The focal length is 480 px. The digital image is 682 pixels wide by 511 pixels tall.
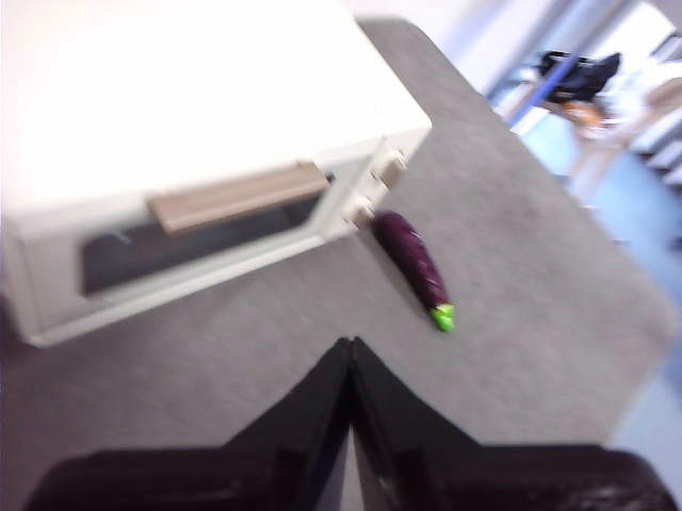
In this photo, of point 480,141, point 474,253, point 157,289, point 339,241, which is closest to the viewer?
point 157,289

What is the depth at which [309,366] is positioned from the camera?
0.504 meters

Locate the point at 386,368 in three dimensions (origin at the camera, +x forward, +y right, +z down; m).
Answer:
(0.109, 0.008, 0.026)

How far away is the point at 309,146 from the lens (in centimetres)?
38.0

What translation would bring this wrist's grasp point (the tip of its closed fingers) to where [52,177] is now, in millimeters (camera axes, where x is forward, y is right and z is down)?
(157, -172, -75)

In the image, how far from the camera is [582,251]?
81.1 centimetres

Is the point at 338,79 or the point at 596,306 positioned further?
the point at 596,306

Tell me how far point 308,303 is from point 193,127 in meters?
0.257

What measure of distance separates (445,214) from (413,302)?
183mm

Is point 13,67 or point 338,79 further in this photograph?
point 338,79

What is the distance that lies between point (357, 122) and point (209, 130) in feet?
0.433

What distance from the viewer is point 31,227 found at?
10.74 inches

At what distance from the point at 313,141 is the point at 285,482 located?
34.7cm

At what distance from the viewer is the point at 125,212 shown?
0.308 meters

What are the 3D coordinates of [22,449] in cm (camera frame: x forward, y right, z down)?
(37.5, -25.3, 15.1)

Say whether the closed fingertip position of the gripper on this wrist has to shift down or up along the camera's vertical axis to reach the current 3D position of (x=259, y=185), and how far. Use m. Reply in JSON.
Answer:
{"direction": "up", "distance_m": 0.080}

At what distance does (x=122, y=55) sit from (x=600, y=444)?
654mm

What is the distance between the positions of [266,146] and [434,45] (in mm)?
792

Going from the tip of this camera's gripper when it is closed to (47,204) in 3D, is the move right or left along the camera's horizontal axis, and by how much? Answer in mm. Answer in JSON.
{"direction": "left", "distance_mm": 169}

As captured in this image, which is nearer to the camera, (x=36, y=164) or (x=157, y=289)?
(x=36, y=164)

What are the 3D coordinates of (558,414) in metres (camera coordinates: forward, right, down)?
(0.600, 0.259, 0.196)

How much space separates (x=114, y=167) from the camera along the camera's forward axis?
30.0cm

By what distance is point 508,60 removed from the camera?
157.8 centimetres

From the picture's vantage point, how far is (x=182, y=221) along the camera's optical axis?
1.005ft

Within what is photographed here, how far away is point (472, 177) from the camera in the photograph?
0.808m

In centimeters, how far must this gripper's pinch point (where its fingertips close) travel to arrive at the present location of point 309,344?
40.3

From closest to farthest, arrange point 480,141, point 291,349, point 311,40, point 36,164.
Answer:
point 36,164 → point 311,40 → point 291,349 → point 480,141
